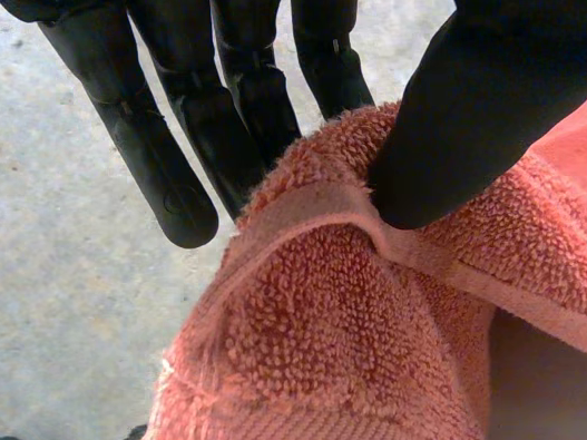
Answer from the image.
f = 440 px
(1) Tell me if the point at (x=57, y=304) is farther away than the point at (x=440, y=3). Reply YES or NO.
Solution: NO
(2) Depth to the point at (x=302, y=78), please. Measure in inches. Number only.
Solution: 27
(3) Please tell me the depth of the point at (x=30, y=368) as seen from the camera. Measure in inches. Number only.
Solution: 22
